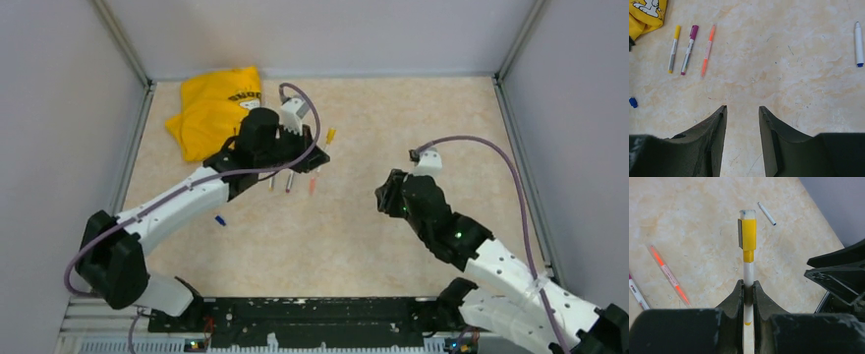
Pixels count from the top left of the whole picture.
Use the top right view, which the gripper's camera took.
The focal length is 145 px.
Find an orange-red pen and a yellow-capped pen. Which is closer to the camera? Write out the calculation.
Orange-red pen: at (708, 49), depth ~ 36.4 cm
Yellow-capped pen: at (674, 48), depth ~ 40.3 cm
Compare the depths: 36.4 < 40.3
Closer: orange-red pen
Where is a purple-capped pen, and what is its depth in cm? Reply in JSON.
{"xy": [689, 49], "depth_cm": 38.3}
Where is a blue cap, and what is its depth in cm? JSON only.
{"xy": [632, 102], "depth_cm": 42.3}
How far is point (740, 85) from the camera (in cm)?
32.3
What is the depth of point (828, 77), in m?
0.265
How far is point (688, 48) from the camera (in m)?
0.383
